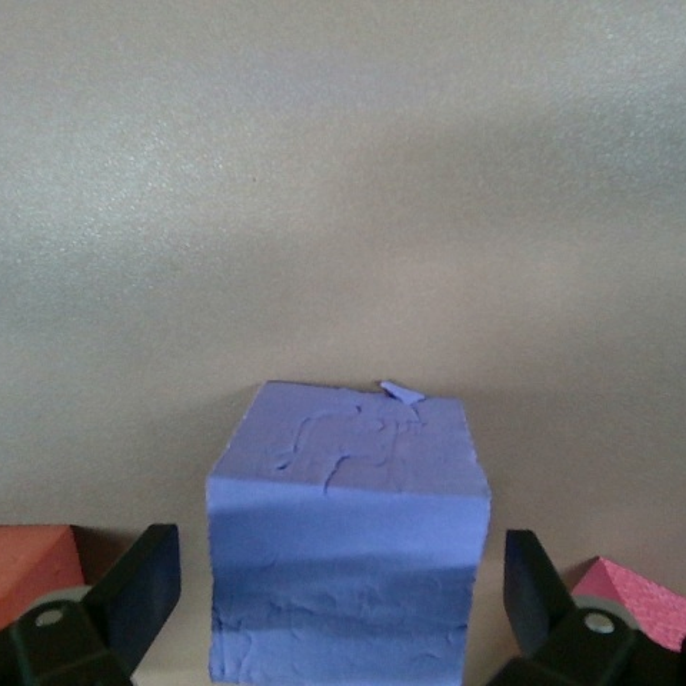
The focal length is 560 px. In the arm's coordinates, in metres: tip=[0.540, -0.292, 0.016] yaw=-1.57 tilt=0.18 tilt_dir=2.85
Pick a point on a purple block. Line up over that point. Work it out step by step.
Purple block: at (343, 535)
Spot straight below the gripper: (342, 558)
Offset right in the picture ≈ 0.006 m
Offset up in the picture ≈ 0.033 m
Picture right, in the arm's axes = (cos(yaw), sin(yaw)) = (cos(-1.57), sin(-1.57)) = (0.001, -1.000)
Picture up, in the arm's axes = (-sin(yaw), cos(yaw)) = (1.000, 0.001)
Move = offset right × picture right + offset up × picture up = 0.006 × (0.001, -1.000) + 0.033 × (1.000, 0.001) = (0.033, -0.006) m
Goal = tip + move = (0.540, -0.292) + (0.033, -0.006) = (0.573, -0.298) m
Length of the move = √(0.033² + (-0.006)²) = 0.034 m
Lined up to begin with (within 0.02 m)? 0.034 ≥ 0.02, so no
